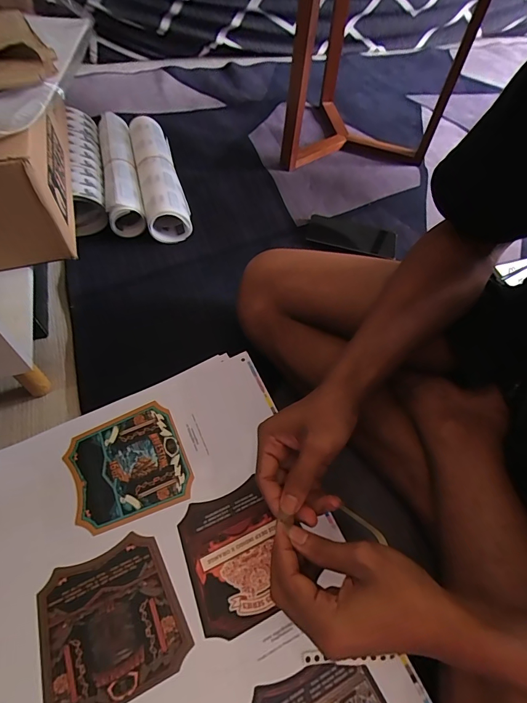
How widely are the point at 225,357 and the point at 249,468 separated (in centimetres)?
14.2

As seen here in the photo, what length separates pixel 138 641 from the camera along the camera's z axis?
326 millimetres

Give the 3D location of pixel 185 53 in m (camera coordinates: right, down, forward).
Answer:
(-0.259, -0.985, 1.231)

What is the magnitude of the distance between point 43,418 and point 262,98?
97.1 centimetres

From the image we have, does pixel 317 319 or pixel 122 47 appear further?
pixel 122 47

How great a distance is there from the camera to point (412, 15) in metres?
1.190

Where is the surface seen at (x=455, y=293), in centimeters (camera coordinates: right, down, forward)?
(19.9, -6.0, 38.6)

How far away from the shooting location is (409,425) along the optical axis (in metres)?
0.416

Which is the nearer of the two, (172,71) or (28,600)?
(28,600)

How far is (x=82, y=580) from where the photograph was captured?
0.350 meters

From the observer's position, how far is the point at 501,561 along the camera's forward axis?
317 millimetres

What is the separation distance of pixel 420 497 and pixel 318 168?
69.7 cm

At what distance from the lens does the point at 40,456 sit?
411 millimetres

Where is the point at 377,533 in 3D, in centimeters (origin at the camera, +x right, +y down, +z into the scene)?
(12.5, 20.1, 41.1)

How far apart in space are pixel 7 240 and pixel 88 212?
0.278 meters

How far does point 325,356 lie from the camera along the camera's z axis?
0.430m

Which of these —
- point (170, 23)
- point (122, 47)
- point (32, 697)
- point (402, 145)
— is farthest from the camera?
point (122, 47)

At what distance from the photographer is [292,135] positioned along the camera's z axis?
754 mm

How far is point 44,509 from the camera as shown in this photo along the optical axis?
381 millimetres

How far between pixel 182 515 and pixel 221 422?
10.8 centimetres

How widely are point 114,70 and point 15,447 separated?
1395mm

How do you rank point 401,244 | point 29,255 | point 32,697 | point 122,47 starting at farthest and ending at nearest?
1. point 122,47
2. point 401,244
3. point 29,255
4. point 32,697

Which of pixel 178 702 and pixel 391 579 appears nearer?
pixel 391 579
